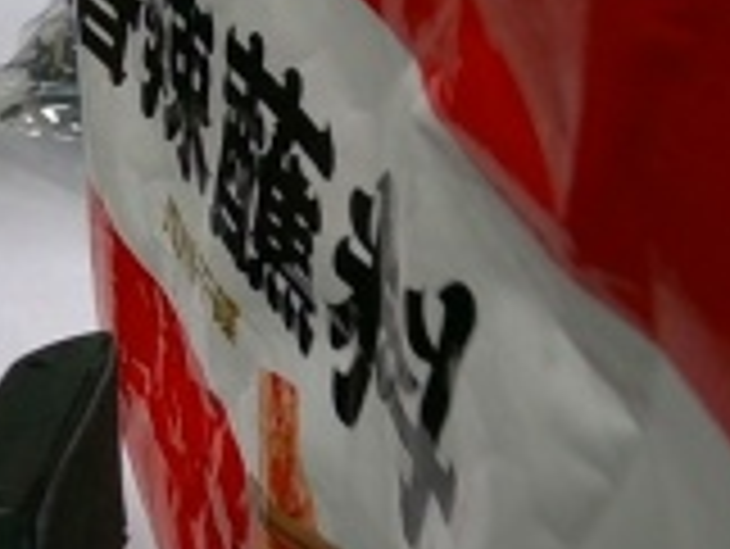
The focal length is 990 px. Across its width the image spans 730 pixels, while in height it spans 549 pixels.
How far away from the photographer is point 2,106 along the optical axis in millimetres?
319

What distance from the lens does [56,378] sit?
0.09 meters

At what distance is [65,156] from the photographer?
0.999ft

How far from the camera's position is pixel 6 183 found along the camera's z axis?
31.5 cm

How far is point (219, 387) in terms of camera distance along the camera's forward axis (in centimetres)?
10.8

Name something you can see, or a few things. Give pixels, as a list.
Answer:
- packet (378,315)

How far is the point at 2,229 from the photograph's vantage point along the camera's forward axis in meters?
0.30
